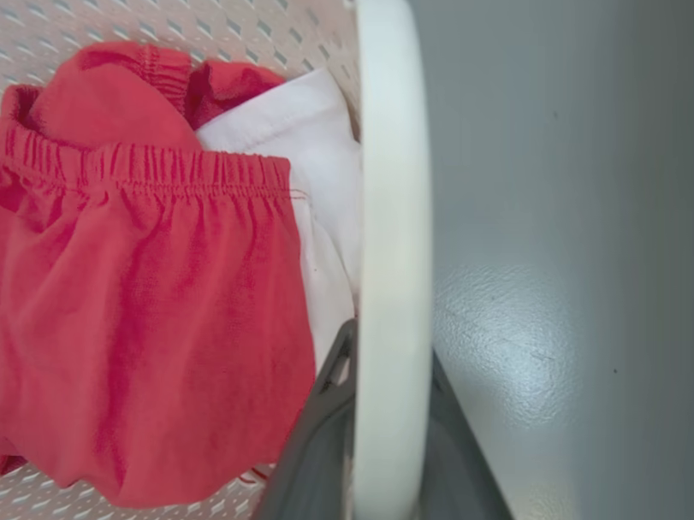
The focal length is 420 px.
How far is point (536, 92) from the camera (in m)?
0.21
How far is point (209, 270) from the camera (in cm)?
14.5
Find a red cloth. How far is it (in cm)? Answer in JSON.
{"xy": [108, 316], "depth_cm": 13.9}
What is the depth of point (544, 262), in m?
0.20
